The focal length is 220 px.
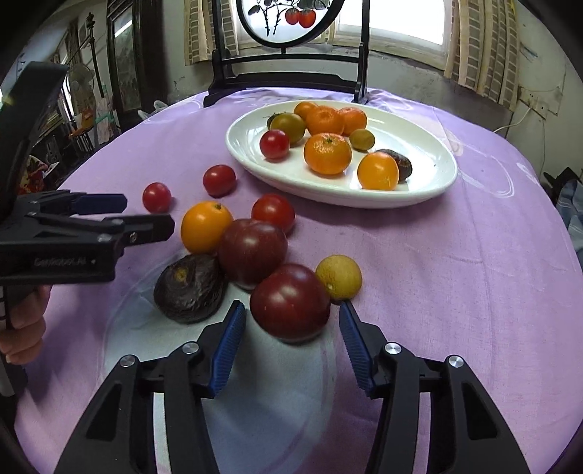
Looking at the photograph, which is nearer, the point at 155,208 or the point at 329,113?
the point at 155,208

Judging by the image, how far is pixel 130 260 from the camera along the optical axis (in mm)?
152

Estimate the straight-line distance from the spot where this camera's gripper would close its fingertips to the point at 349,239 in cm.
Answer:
6.5

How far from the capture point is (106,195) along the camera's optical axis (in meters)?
0.15

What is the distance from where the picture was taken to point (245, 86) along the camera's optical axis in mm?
431

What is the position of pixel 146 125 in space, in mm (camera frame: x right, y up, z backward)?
(-314, 262, -354)

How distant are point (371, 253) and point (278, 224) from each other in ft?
0.22

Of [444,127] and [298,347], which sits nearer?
[298,347]

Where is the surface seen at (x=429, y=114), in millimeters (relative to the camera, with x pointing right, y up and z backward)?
(281, 276, -339)

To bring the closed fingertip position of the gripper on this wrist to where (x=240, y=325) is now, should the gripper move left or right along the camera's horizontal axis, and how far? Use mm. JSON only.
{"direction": "left", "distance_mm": 28}

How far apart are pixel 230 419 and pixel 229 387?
0.02 meters

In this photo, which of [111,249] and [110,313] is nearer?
[111,249]

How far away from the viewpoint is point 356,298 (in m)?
0.13

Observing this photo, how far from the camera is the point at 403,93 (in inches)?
29.22

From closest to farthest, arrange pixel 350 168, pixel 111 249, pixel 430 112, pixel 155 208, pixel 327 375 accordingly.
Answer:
1. pixel 111 249
2. pixel 327 375
3. pixel 155 208
4. pixel 350 168
5. pixel 430 112

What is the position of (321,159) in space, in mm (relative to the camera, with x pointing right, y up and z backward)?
(24, 75, -180)

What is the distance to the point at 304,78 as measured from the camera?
37.7 centimetres

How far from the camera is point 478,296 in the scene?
0.12 meters

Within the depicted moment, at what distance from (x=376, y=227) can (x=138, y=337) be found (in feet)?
0.62

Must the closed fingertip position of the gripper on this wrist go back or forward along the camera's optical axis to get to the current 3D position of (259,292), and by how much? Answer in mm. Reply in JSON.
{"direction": "back", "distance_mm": 23}

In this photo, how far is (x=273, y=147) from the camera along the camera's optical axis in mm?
200

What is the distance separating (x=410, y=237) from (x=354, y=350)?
11.1 cm

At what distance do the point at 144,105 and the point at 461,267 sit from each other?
1746 millimetres

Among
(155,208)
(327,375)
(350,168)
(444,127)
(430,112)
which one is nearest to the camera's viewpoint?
(327,375)

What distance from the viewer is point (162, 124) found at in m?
0.35

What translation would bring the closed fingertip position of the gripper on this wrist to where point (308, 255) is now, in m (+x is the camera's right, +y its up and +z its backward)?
(0.009, 0.032, -0.022)

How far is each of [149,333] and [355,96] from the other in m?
0.44
